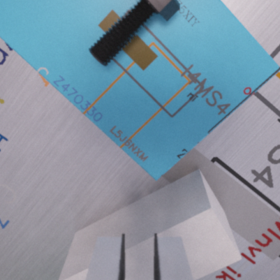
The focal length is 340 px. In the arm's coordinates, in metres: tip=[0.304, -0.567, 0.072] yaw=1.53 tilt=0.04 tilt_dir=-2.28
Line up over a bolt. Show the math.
Bolt: pixel (127, 28)
Where the gripper would land: (144, 163)
Gap right in the image ≈ -0.006 m
Gap up in the image ≈ 0.060 m
Image right, in the arm's axes = (cos(yaw), sin(yaw)) = (cos(1.53), sin(1.53)) = (0.041, 0.999)
Image up, in the arm's axes = (-sin(yaw), cos(yaw)) = (-0.999, 0.041)
Move = gap right × image right + gap up × image up = -0.006 × (0.041, 0.999) + 0.060 × (-0.999, 0.041) = (-0.060, -0.004) m
New position = tip + move = (0.304, -0.567) + (-0.060, -0.004) = (0.244, -0.571) m
Length of the move = √((-0.060)² + (-0.004)²) = 0.060 m
Lined up to begin with (within 0.02 m)? 0.060 ≥ 0.02, so no
